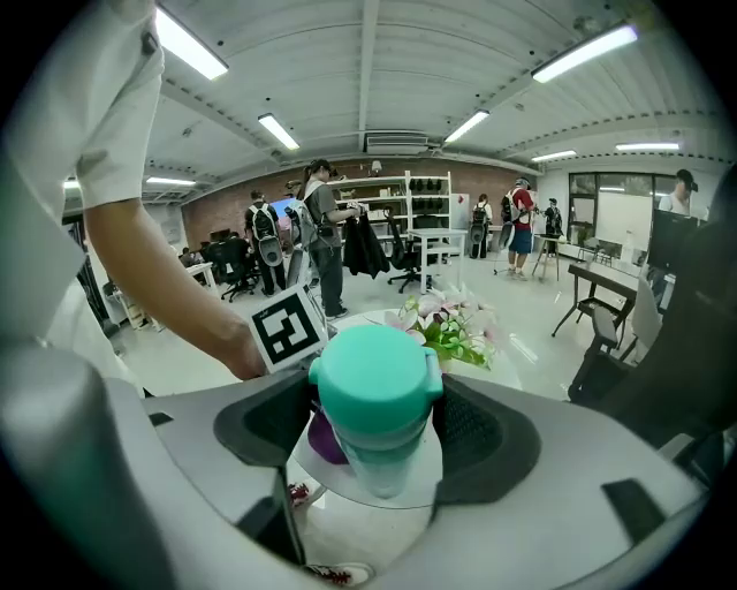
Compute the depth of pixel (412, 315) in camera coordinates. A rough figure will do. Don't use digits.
Twenty-four centimetres.
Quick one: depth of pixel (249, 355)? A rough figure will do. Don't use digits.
Sixteen centimetres.
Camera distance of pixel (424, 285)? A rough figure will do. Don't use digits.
Two hundred eleven centimetres.
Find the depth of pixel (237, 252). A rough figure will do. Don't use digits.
Two hundred sixty-two centimetres.
